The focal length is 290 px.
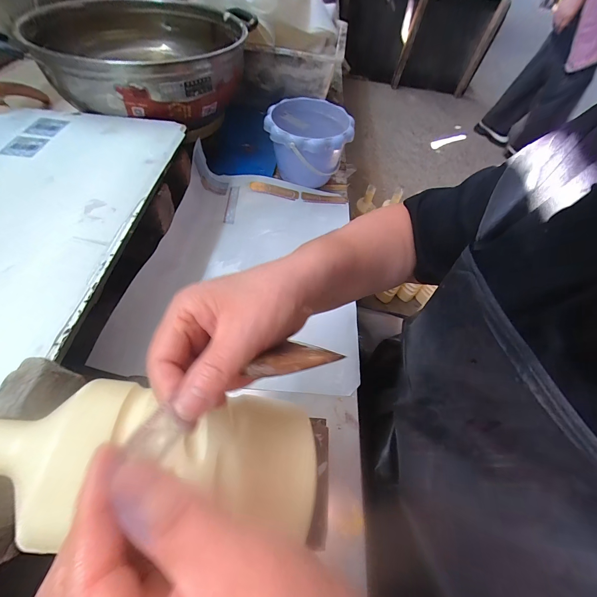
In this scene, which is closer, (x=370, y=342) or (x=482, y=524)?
(x=482, y=524)

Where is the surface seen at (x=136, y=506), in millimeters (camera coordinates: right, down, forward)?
(-60, 77, 109)

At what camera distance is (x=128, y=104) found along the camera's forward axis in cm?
40.9

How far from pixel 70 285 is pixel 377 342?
41.6cm

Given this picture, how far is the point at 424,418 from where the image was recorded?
25.5 cm

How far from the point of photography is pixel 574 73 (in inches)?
64.04

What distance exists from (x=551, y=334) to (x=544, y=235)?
0.214 feet

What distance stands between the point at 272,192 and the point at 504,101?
232.8 centimetres

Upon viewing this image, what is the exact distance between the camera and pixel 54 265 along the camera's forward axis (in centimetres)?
28.1

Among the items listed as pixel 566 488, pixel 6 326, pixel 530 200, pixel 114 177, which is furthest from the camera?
pixel 114 177

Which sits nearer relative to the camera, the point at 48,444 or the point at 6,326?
the point at 48,444

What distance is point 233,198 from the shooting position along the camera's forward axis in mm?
535

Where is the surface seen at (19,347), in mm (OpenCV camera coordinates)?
(-225, 40, 238)

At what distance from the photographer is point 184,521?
4.33 inches

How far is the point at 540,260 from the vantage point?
196 mm

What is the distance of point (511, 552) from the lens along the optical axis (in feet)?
0.571

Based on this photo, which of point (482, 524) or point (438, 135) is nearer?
point (482, 524)

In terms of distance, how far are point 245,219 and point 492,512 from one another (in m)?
0.481

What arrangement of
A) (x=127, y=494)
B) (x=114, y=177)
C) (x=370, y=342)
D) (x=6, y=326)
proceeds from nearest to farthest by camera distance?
(x=127, y=494) < (x=6, y=326) < (x=114, y=177) < (x=370, y=342)

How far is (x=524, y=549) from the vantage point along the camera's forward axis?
0.170m

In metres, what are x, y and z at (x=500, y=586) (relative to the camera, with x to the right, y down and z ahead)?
(0.120, 0.171, 0.175)

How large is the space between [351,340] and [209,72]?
43.4 cm

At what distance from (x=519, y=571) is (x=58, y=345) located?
0.355m
